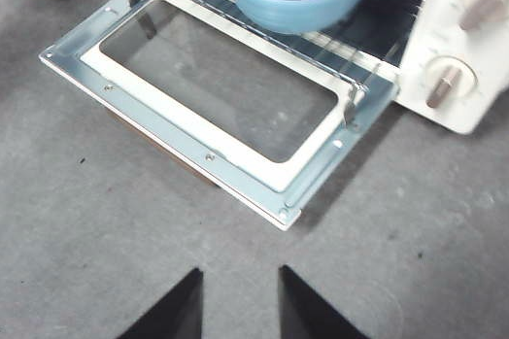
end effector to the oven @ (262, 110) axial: 12.2 in
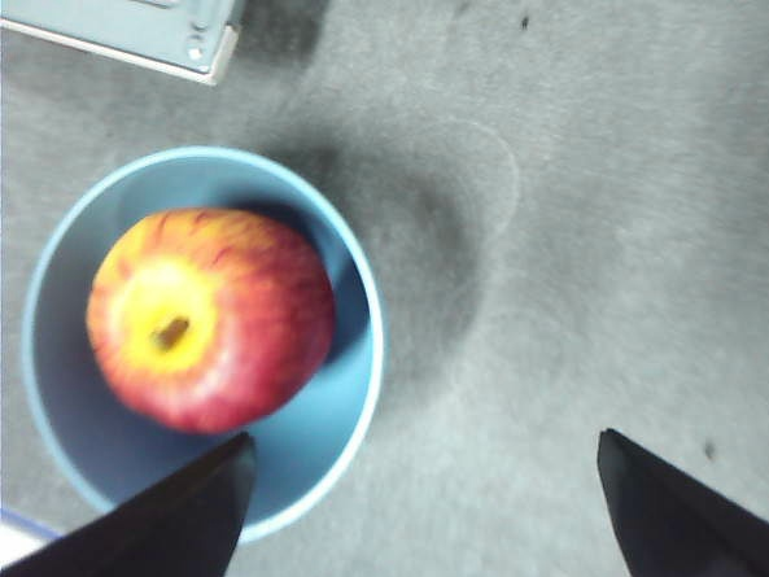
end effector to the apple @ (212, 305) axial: 2.1 in
